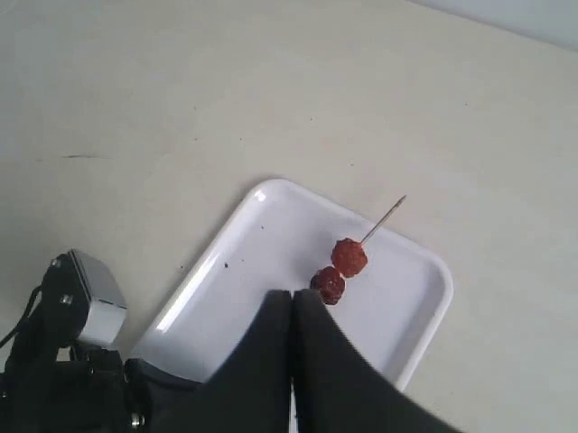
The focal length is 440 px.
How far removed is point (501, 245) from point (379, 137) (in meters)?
0.143

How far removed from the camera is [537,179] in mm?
363

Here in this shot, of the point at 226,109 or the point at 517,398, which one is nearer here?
the point at 517,398

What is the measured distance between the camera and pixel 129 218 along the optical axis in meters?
0.451

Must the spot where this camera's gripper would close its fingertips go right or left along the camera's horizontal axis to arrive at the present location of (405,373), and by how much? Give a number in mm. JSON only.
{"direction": "right", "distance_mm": 81}

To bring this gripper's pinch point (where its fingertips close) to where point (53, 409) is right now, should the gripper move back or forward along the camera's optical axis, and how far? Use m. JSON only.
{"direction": "forward", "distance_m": 0.119}

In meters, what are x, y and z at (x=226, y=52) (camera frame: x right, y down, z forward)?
(-0.072, -0.172, 0.524)

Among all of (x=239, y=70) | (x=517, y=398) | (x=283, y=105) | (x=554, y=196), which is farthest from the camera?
(x=239, y=70)

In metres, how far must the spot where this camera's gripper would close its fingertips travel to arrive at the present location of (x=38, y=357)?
0.199

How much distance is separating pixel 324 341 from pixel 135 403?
20.7 cm

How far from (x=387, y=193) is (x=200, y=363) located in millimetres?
213

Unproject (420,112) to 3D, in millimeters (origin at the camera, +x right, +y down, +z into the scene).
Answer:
(125, -82, 420)

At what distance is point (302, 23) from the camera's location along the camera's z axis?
0.514m

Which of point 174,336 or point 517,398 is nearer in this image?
point 517,398

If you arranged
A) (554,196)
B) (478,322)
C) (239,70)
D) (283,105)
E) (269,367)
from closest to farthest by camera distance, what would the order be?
(269,367) → (478,322) → (554,196) → (283,105) → (239,70)

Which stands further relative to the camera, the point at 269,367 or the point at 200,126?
the point at 200,126

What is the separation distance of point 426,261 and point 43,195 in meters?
0.409

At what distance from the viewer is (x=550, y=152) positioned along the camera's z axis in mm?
370

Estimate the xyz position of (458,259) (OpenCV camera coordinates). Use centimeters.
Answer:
(13.3, 4.7, 35.0)

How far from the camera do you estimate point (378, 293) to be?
1.154ft

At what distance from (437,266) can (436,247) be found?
0.019 meters

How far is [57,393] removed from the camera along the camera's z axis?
9.56 inches

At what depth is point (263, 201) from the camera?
41.3 centimetres

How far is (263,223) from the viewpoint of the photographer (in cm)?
40.5

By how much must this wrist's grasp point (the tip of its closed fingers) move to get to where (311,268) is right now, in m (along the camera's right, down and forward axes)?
(0.018, 0.025, 0.255)

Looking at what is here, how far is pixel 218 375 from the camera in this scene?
0.253 ft
